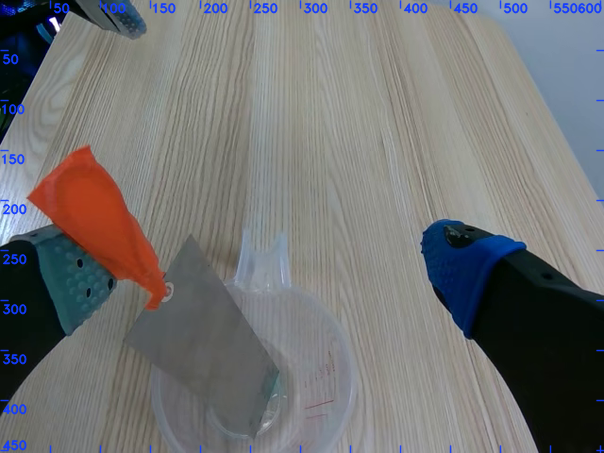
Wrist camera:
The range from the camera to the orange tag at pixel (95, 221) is 8.9 cm.
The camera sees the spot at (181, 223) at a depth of 29.7 cm.
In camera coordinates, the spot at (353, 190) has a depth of 34.9 cm.
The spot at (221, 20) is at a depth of 44.6 cm.
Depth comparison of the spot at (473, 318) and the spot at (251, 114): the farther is the spot at (251, 114).
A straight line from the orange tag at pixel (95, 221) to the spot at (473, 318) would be 9.5 cm long.
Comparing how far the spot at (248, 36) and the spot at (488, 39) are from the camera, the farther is the spot at (488, 39).
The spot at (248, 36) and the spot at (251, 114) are 13.3 cm apart.
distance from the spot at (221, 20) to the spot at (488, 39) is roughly 39.7 cm
